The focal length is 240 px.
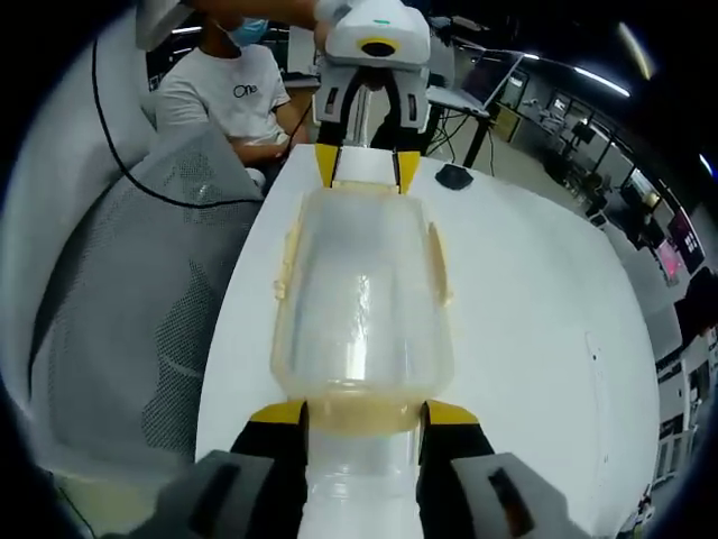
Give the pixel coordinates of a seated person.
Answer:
[230, 96]

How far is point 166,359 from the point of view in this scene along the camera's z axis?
0.587ft

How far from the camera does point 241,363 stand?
21.0cm

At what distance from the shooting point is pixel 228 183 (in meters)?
0.291

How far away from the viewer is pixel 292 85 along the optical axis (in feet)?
3.835

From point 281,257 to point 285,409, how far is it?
22.5cm

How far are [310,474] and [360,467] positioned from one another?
0.047m

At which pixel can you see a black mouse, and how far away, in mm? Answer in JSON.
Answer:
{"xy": [454, 176], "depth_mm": 418}

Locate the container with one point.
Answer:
(361,293)

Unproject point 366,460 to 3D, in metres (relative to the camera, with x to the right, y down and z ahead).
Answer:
(0.006, 0.163, 0.174)

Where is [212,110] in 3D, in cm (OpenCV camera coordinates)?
(-41.7, -49.3, 43.4)

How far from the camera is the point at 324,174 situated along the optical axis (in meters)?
0.200

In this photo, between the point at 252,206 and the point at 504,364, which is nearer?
the point at 504,364

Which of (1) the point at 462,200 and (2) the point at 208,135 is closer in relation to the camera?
(2) the point at 208,135

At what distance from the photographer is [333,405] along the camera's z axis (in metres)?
0.110

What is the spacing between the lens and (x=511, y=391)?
221 millimetres

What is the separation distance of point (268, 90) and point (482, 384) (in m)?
1.007

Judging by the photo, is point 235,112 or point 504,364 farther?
point 235,112

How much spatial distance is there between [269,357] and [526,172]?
372.0cm

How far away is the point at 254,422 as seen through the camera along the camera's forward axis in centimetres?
7.5
